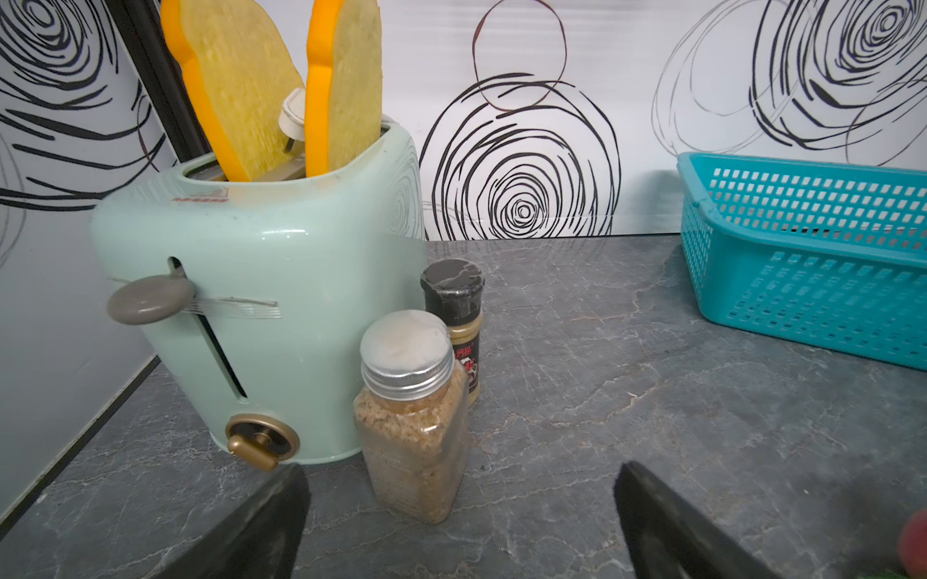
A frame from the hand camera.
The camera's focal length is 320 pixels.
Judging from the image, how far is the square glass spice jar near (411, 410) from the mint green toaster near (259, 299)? The square glass spice jar near (411, 410) and the mint green toaster near (259, 299) sit about 0.08 metres from each other.
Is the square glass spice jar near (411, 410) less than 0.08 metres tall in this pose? No.
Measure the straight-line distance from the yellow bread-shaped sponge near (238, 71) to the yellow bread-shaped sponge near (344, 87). The distance separating the yellow bread-shaped sponge near (238, 71) and the yellow bread-shaped sponge near (344, 87) is roughly 0.07 metres.
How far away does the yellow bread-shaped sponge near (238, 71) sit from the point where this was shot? Seen from the camera, the yellow bread-shaped sponge near (238, 71) lies at a depth of 0.19 metres.
